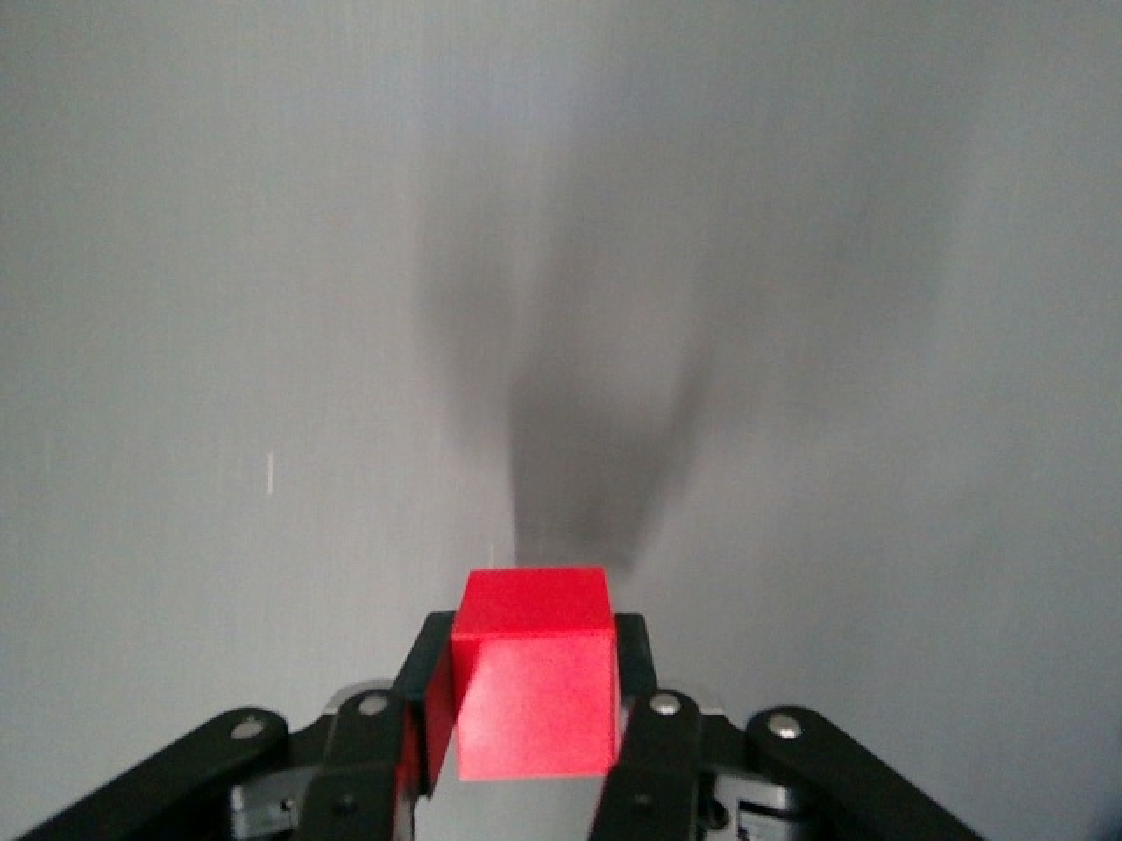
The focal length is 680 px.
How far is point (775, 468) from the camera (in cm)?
19.6
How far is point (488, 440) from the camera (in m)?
0.193
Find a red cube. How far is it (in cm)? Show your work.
Pixel: (532, 694)
Edges: (531, 567), (539, 776)
Size in the image = √((539 - 531)² + (776 - 567)²) = 209 px
Real size ≈ 4.4 cm
Distance = focal length · real size / size in the image = 680 · 4.4 / 209 = 14.3 cm
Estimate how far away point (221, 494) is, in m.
0.195
